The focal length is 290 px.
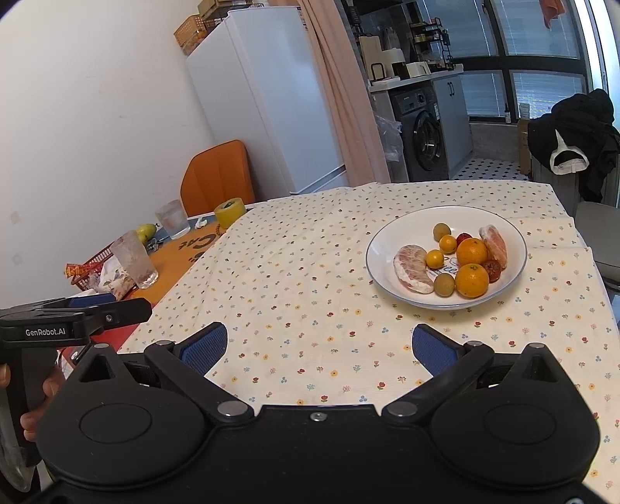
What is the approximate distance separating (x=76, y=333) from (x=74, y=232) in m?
1.34

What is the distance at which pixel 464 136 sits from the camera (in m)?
2.26

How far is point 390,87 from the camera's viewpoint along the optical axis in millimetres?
1460

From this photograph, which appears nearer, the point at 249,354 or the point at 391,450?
the point at 391,450

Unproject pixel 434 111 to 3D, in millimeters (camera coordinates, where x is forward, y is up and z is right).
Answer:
(1827, 1078, 860)

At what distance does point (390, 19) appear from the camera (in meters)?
2.06

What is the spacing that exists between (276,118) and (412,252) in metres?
0.94

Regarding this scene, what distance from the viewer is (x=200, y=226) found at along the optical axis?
0.80 m

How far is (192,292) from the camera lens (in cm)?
49.8

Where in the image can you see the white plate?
[446,301]

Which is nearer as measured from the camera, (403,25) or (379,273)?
(379,273)

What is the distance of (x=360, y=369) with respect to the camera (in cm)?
27.6

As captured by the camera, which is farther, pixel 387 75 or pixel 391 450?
pixel 387 75

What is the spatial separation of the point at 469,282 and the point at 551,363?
0.783 feet

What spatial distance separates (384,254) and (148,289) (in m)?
0.52

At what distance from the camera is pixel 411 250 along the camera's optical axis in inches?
14.77

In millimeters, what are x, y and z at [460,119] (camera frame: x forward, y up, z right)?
(2158, 1222, 1263)

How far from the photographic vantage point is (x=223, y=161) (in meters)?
1.27
